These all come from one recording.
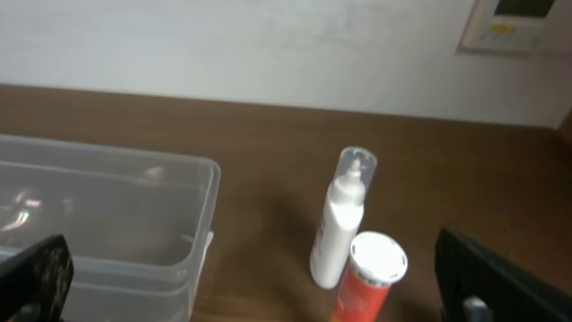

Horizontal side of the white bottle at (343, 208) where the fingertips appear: left
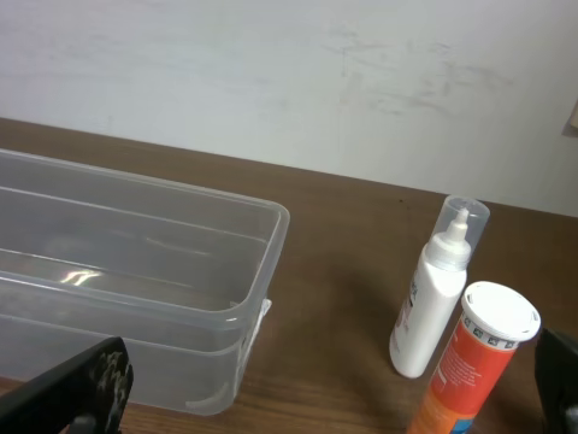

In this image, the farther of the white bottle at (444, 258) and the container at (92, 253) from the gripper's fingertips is the container.
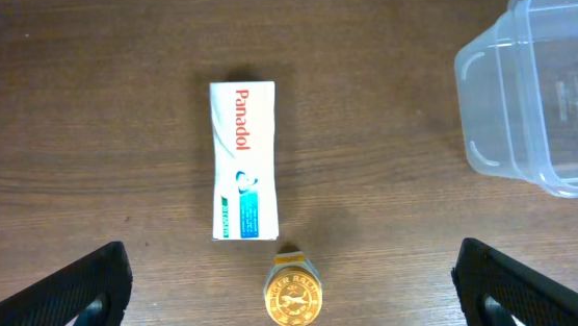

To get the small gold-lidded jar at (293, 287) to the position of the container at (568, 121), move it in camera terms 245 millimetres to the right, 118 millimetres up and 65 millimetres forward.
